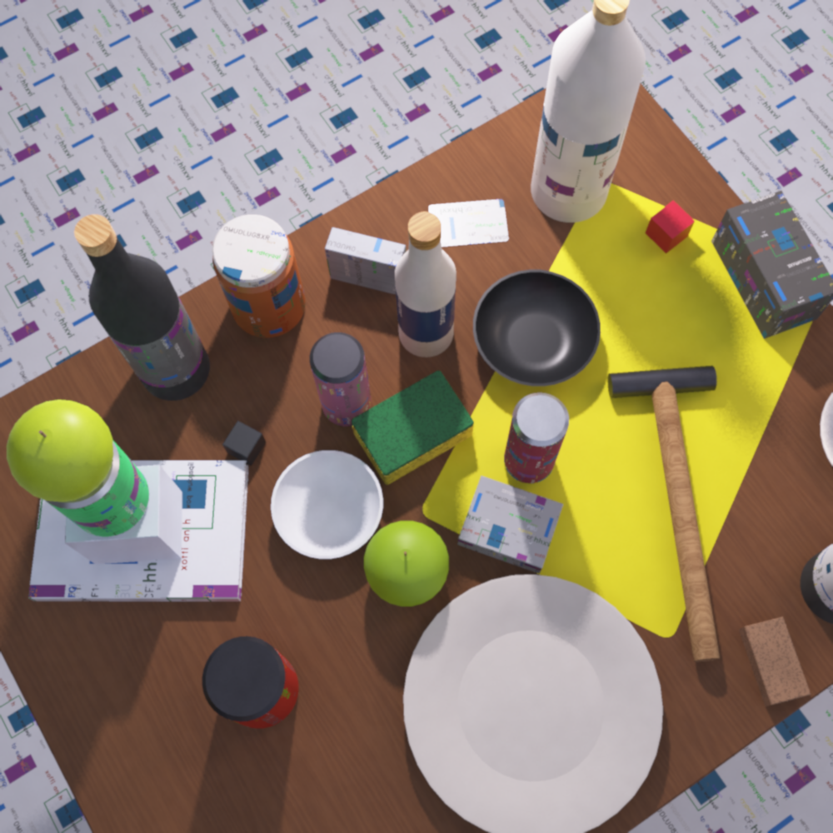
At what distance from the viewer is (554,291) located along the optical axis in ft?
3.844

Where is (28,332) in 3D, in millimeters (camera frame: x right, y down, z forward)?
(-744, -161, 2061)

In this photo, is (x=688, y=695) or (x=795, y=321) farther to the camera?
(x=795, y=321)

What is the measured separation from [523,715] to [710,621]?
20.3 cm

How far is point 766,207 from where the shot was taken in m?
1.142

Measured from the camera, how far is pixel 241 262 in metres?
1.057

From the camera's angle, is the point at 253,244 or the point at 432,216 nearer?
the point at 432,216

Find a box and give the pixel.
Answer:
(510, 524)

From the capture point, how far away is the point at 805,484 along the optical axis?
1.114 meters

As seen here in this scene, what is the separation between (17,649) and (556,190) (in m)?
0.733

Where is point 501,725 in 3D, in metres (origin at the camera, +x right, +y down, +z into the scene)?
(0.081, 0.298, 1.033)

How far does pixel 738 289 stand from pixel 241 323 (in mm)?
545

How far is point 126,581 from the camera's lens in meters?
1.072

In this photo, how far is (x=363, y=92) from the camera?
2233mm

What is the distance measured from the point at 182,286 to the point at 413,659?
4.084 ft

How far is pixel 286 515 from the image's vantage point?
1096mm

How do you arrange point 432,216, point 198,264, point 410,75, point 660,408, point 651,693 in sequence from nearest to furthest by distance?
point 432,216, point 651,693, point 660,408, point 198,264, point 410,75

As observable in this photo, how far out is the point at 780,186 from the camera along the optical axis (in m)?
2.145
